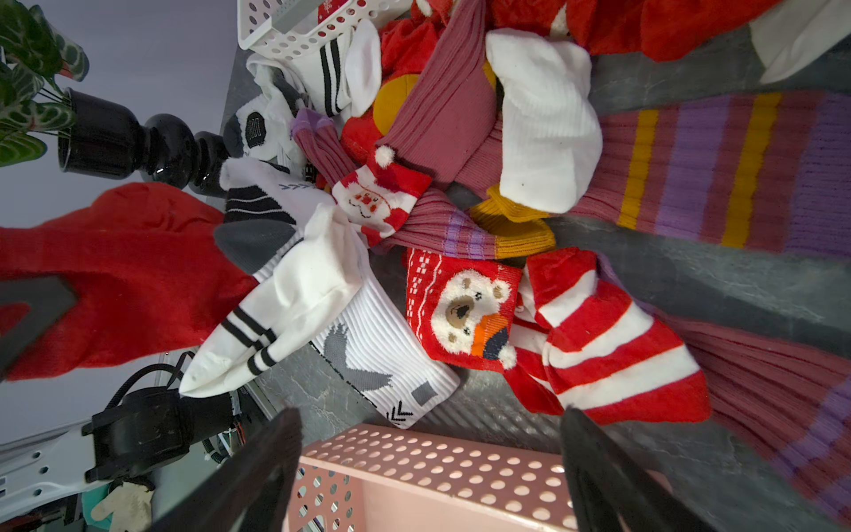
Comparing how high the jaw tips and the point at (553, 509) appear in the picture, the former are higher.
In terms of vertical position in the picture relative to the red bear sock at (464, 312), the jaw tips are further down.
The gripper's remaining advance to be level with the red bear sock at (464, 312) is 11.8cm.
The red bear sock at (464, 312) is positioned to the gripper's right.
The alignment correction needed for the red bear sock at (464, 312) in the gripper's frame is 2.6cm right and 4.3cm down.
